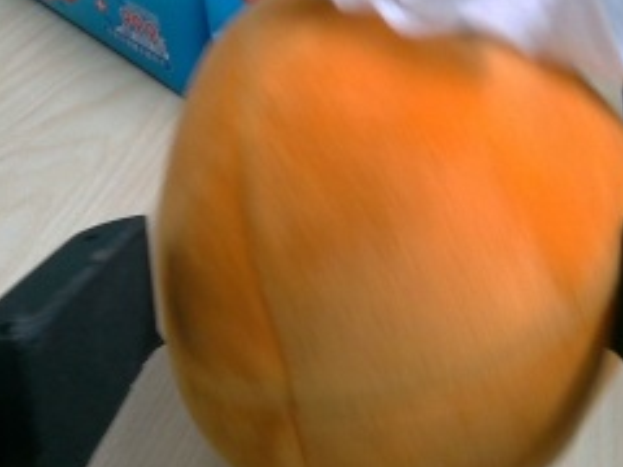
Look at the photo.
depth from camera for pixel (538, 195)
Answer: 9.2 centimeters.
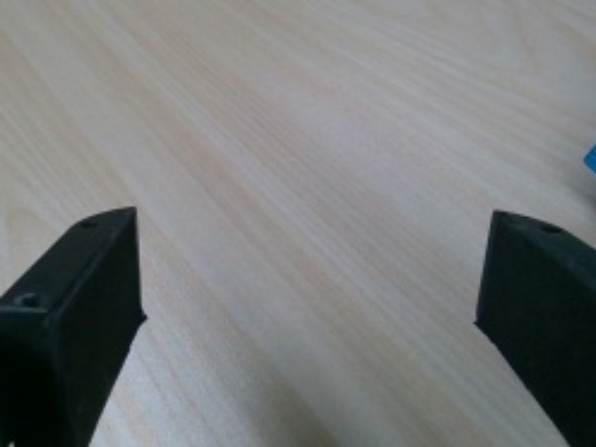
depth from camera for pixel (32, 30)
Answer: 22.6 centimeters.
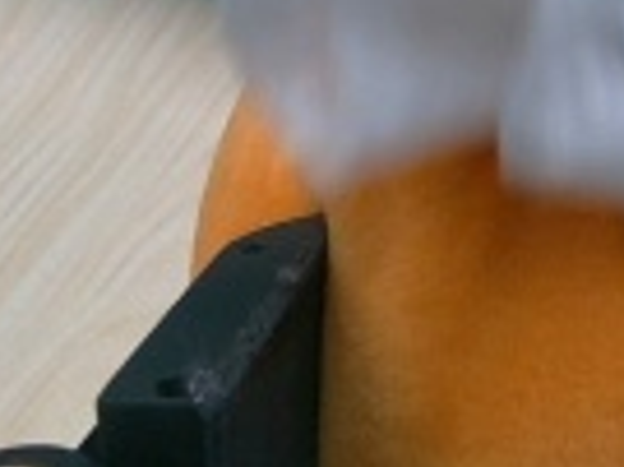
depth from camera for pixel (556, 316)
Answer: 7.8 centimeters.
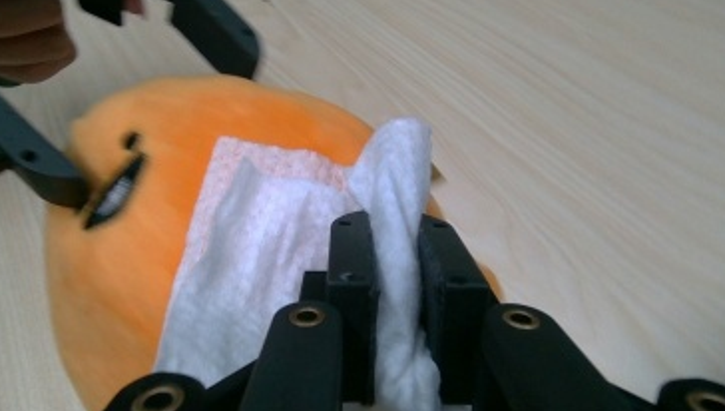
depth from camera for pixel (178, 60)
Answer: 30.6 centimeters.
